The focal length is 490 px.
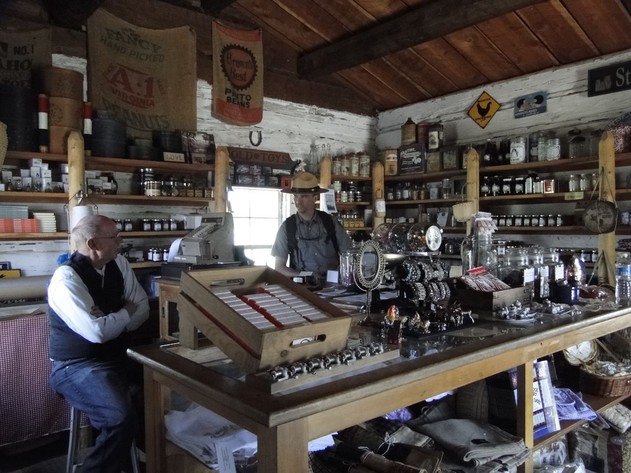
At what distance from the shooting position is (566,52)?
492 centimetres

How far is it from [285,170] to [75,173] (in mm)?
2620

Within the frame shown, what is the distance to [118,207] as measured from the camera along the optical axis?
4672mm

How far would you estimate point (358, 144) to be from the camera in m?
6.85

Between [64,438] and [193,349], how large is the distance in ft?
8.79

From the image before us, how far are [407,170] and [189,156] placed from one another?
2667mm

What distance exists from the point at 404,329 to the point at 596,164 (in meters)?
3.88

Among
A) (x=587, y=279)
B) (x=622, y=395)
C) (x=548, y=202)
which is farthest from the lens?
(x=548, y=202)

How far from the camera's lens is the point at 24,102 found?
3756mm

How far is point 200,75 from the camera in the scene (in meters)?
5.27

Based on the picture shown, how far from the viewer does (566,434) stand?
2.40 meters

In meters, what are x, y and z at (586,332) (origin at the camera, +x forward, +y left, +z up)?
(2.07, -1.15, -0.41)

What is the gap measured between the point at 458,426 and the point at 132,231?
345 centimetres

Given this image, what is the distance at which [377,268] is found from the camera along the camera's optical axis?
1.97m

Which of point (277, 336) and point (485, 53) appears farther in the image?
point (485, 53)

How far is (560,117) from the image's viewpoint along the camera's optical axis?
5176 mm

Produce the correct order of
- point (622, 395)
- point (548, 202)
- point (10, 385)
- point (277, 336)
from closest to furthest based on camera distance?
point (277, 336) < point (622, 395) < point (10, 385) < point (548, 202)

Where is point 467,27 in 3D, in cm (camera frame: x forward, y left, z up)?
(445, -139, 192)

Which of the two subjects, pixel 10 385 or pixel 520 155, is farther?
pixel 520 155

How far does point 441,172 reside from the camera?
223 inches

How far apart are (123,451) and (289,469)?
1.63 metres

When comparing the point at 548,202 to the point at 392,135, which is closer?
the point at 548,202

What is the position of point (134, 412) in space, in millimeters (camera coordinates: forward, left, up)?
(2414, 899, -873)
